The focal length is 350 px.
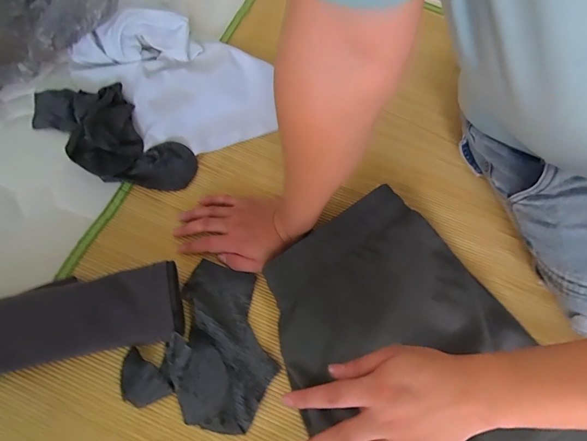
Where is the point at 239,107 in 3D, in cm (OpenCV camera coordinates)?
(-8.1, -16.9, 51.9)

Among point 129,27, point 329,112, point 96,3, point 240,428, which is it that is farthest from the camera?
point 129,27

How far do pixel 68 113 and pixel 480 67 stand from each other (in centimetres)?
51.3

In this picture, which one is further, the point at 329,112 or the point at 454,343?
the point at 454,343

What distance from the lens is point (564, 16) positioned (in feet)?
0.64

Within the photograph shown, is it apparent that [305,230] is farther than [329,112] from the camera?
Yes

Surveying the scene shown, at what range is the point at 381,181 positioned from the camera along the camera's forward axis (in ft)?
1.61

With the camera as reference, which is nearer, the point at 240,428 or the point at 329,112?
the point at 329,112

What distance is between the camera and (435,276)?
1.346ft

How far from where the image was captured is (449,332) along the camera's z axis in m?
0.39

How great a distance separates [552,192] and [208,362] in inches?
16.57

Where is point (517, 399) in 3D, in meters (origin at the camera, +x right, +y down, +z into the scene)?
(0.164, 0.130, 0.253)

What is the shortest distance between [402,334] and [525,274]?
0.21 meters

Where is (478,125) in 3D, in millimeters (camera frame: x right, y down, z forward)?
(228, -118, 428)

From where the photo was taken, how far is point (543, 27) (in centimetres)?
20.8

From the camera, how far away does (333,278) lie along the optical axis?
0.40m

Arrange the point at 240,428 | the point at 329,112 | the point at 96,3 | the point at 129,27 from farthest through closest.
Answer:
the point at 129,27, the point at 96,3, the point at 240,428, the point at 329,112

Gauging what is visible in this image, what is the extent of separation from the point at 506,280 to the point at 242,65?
0.49 m

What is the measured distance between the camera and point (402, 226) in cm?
41.9

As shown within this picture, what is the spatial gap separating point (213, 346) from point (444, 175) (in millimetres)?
405

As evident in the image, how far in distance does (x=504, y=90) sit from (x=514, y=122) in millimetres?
51

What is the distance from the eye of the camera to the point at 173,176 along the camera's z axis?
49.6 cm

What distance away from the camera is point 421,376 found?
0.942ft
